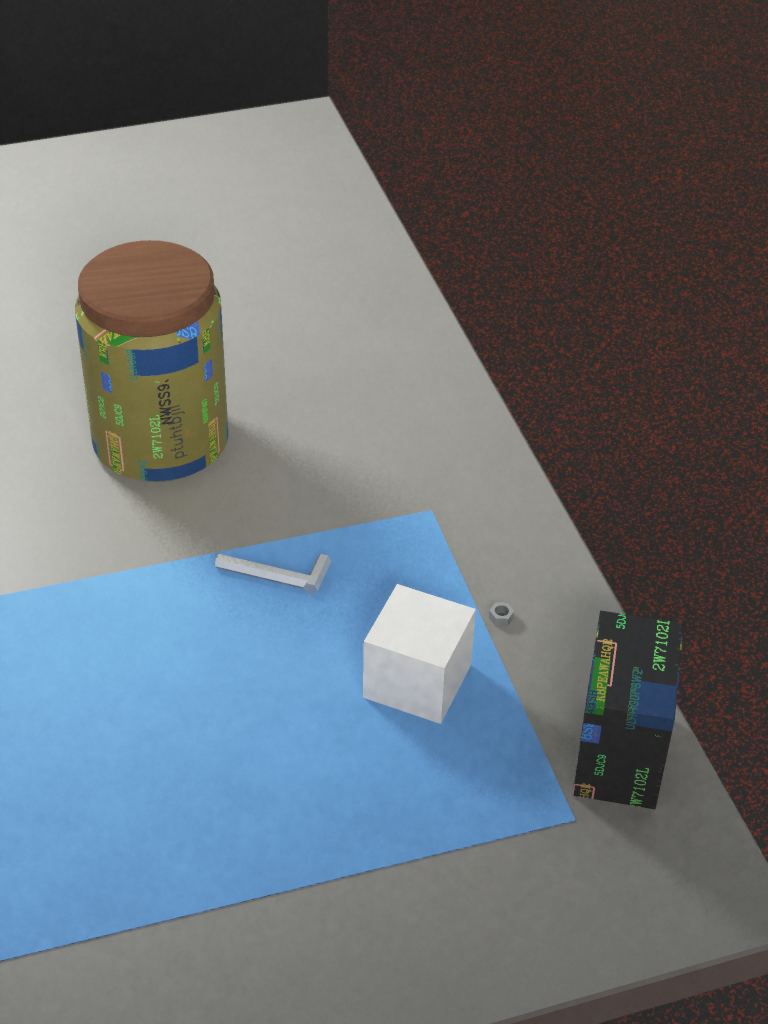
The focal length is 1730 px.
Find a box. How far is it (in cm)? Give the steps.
Pixel: (629, 709)
Edges: (616, 802), (644, 617)
Span in the image = sqrt((644 - 616)**2 + (802 - 617)**2) = 187 px
Physical span ~ 10.0 cm
Depth = focal length * physical span / span in the image = 1730 * 10.0 / 187 = 92.5 cm
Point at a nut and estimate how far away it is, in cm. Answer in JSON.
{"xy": [501, 609], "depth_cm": 102.6}
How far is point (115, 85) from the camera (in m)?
2.474
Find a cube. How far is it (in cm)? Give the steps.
Pixel: (418, 653)
Edges: (398, 709), (436, 597)
Span in the image = sqrt((436 - 398)**2 + (709 - 597)**2) = 118 px
Physical span ~ 6.6 cm
Depth = focal length * physical span / span in the image = 1730 * 6.6 / 118 = 96.8 cm
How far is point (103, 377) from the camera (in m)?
1.047
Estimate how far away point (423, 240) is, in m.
2.416
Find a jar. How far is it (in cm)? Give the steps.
Pixel: (152, 360)
Edges: (142, 241), (161, 481)
Span in the image = sqrt((161 - 142)**2 + (481 - 241)**2) = 241 px
Physical span ~ 15.1 cm
Depth = focal length * physical span / span in the image = 1730 * 15.1 / 241 = 108.4 cm
